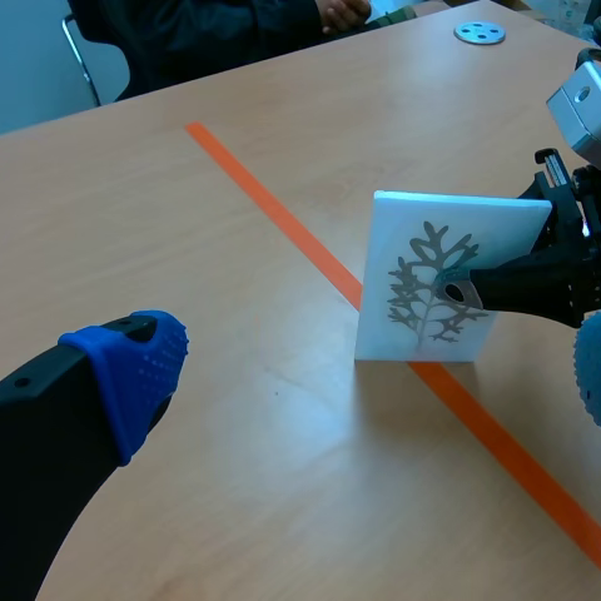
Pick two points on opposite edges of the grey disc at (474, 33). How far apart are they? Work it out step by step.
Actual span ≈ 7.2 cm
Edges: (455, 33), (505, 33)
Span in the image = 505 - 455 = 50 px
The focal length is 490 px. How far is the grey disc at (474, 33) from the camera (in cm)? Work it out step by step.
Depth = focal length × actual span / span in the image = 490 × 7.2 / 50 = 70.6 cm
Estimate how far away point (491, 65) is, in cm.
62.7
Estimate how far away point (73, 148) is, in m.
0.502
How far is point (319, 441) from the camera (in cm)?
31.5
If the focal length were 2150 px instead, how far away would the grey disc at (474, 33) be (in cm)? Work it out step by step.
Depth = focal length × actual span / span in the image = 2150 × 7.2 / 50 = 309.6 cm
